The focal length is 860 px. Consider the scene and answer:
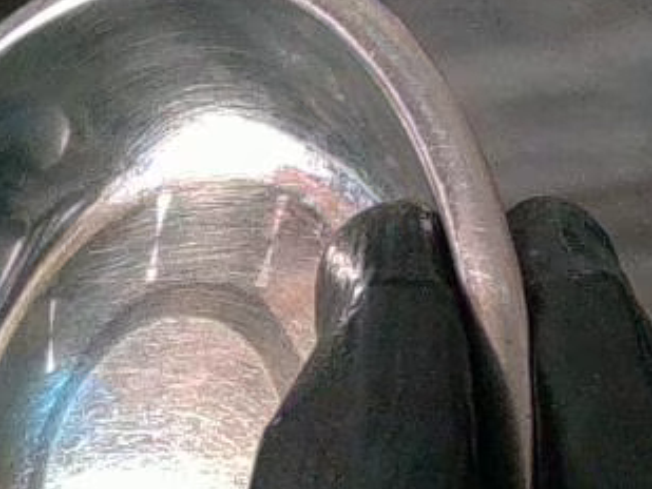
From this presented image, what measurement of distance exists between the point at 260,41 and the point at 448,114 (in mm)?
50

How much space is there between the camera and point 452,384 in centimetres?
6.5

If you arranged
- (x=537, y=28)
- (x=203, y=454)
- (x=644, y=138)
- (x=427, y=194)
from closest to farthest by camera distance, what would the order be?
(x=427, y=194)
(x=203, y=454)
(x=644, y=138)
(x=537, y=28)

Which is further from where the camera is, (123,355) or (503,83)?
(503,83)

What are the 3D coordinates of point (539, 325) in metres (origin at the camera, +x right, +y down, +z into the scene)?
(0.019, 0.007, 0.073)

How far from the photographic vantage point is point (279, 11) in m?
0.122

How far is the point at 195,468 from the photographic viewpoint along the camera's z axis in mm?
138

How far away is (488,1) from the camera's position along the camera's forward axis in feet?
1.383

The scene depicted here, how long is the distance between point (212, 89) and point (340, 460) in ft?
0.328

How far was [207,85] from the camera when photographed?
0.150 metres

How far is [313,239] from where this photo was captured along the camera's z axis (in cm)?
13.8

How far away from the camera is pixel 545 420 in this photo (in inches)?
2.61

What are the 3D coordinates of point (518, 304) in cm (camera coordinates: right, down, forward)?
(1.7, 0.5, 7.6)

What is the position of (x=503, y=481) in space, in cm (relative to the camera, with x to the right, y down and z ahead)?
(1.4, 1.9, 6.8)

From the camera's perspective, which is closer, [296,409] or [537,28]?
[296,409]

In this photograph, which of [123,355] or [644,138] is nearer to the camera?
[123,355]

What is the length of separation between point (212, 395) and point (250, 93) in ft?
0.164

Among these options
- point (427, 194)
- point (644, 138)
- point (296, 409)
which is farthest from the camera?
point (644, 138)

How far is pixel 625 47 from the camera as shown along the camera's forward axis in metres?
0.357

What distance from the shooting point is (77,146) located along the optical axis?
168mm

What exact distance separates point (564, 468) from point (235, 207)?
0.326 feet

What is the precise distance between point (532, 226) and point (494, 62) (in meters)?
0.289
